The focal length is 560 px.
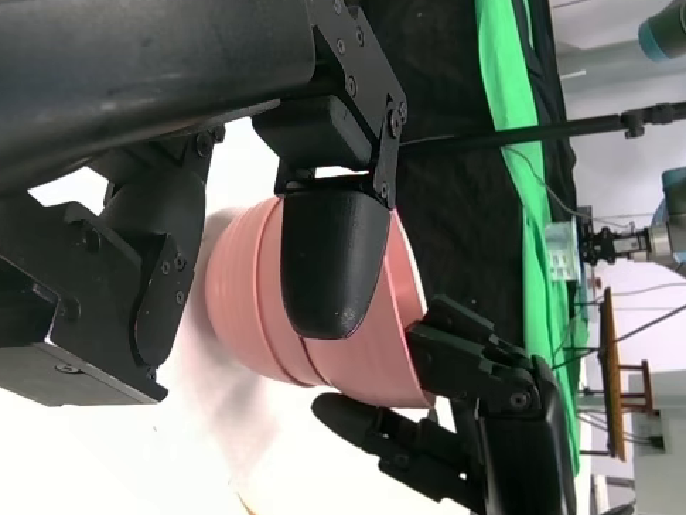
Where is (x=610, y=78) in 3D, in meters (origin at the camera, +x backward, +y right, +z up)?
(-2.138, 1.026, 0.688)

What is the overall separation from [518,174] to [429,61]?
255mm

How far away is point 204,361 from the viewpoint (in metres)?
0.338

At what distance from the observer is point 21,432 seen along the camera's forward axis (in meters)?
0.230

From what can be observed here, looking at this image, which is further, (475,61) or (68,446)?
(475,61)

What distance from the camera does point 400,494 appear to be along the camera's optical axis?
604mm

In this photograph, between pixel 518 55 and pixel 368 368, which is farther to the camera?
pixel 518 55

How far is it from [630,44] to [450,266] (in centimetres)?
161.9

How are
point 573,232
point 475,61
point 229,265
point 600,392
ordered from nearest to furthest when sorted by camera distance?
point 229,265, point 475,61, point 573,232, point 600,392

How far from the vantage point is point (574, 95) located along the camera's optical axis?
7.225ft

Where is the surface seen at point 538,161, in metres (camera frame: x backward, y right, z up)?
(-1.132, 0.393, 0.193)

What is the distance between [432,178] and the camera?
3.275 ft

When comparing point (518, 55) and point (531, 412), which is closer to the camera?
point (531, 412)

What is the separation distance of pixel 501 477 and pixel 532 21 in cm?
129.8

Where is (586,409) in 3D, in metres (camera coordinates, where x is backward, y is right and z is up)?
(-1.626, 0.688, -0.430)

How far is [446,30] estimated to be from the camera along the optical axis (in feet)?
3.101

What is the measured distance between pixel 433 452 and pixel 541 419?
0.074m

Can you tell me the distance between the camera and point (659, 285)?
82.05 inches

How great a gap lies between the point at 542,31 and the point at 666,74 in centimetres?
97.1

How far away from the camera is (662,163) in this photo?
1.905 meters

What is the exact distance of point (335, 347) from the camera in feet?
0.896

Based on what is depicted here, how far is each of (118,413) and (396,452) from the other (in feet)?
0.471

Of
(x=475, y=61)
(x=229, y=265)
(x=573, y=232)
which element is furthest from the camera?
(x=573, y=232)
